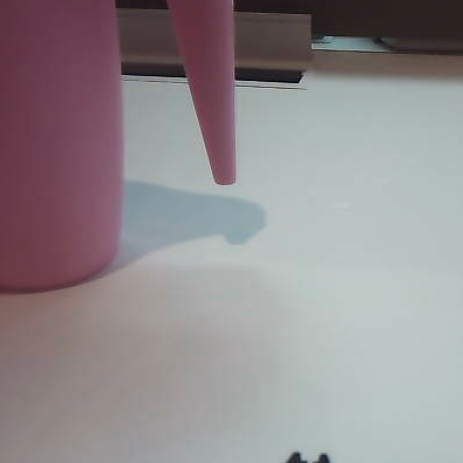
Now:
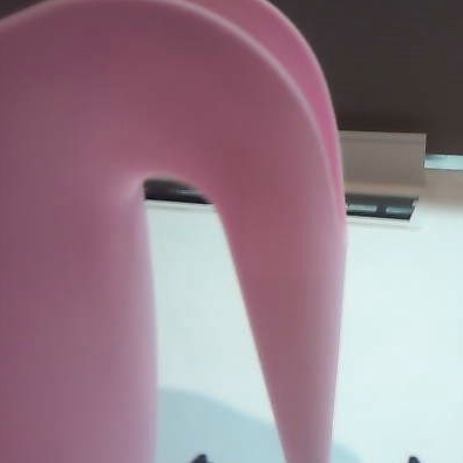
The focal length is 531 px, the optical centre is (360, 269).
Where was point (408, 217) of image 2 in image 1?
[297, 81]
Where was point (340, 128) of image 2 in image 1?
[237, 10]
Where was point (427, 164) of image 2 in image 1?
[314, 45]
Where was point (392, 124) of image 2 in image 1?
[281, 7]
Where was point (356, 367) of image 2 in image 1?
[259, 166]
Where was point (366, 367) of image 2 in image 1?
[266, 166]
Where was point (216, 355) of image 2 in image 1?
[153, 165]
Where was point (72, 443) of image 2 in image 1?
[89, 142]
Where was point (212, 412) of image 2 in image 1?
[157, 192]
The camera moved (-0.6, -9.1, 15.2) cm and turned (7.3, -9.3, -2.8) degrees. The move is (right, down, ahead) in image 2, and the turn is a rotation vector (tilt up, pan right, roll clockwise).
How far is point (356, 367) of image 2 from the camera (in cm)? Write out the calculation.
Match in image 1: (259, 166)
Lens distortion: small
With the camera's turn undone = (259, 166) rotated by (-7.3, 9.3, 2.8) degrees = (351, 234)
Shift in y = 234 - 367 = -133 px
Pixels from centre = 234 - 269 = -35 px
Depth = (focal length * move down - pixels from centre * move ahead) / shift = (531 * (-9.1) - (-35) * 15.2) / (-133) = (-4832.1 - (-532)) / (-133) = -4300.1 / (-133) = 32.3 cm
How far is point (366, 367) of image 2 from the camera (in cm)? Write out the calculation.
Match in image 1: (266, 166)
Lens distortion: small
With the camera's turn undone = (266, 166) rotated by (-7.3, 9.3, 2.8) degrees = (357, 234)
Shift in y = 234 - 367 = -133 px
Pixels from centre = 234 - 269 = -35 px
Depth = (focal length * move down - pixels from centre * move ahead) / shift = (531 * (-9.1) - (-35) * 15.2) / (-133) = (-4832.1 - (-532)) / (-133) = -4300.1 / (-133) = 32.3 cm
